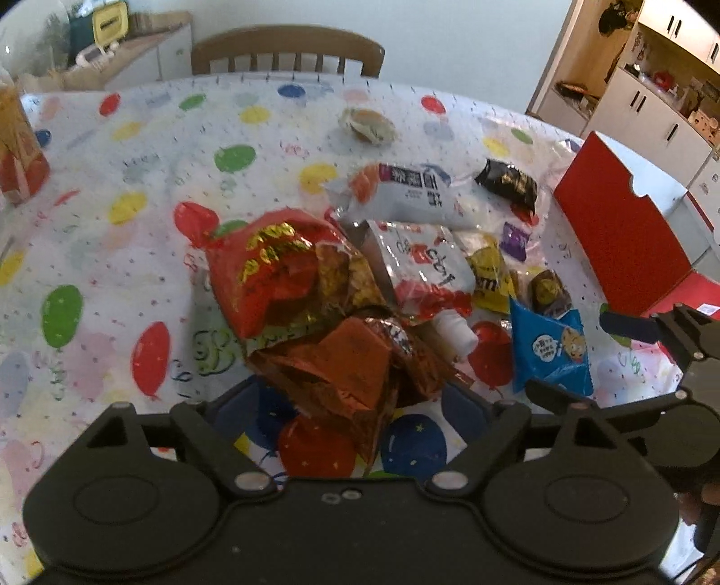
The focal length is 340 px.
[request] What's the z-distance of the crinkled copper-brown foil snack bag near column 346, row 383 from the camera, in meters? Use a full sentence.
[reply] The range from the camera to the crinkled copper-brown foil snack bag near column 346, row 383 is 0.144 meters.
[request] Is it the spot at pixel column 134, row 191 or the spot at pixel column 381, row 59 that's farther from the camera? Use a full sentence.
[reply] In terms of distance to the camera, between the spot at pixel column 134, row 191 and the spot at pixel column 381, row 59 the larger belongs to the spot at pixel column 381, row 59.
[request] Out of the spot at pixel column 213, row 360 and the spot at pixel column 483, row 203, which is closer in? Use a full sentence.
[reply] In the comparison between the spot at pixel column 213, row 360 and the spot at pixel column 483, row 203, the closer to the camera is the spot at pixel column 213, row 360.
[request] What's the camera's distance to the spot at pixel column 317, row 399, in meters? Use a full sentence.
[reply] Seen from the camera, the spot at pixel column 317, row 399 lies at a depth of 0.148 meters.
